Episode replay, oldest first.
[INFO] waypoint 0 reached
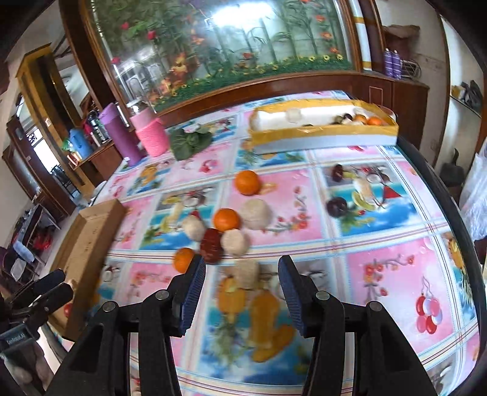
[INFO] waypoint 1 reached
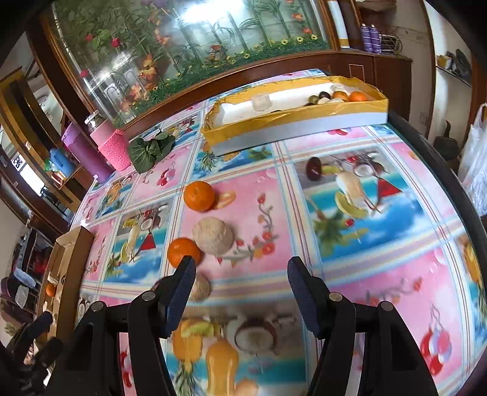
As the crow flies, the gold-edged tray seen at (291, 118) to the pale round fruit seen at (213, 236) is 0.179 metres.
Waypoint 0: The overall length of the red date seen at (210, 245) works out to 0.043 metres.
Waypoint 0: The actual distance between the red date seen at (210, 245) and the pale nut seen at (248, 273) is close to 0.056 metres.
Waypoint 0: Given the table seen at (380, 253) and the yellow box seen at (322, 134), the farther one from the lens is the yellow box.
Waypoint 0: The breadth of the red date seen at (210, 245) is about 0.025 metres.
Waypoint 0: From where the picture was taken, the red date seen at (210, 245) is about 0.205 metres away.
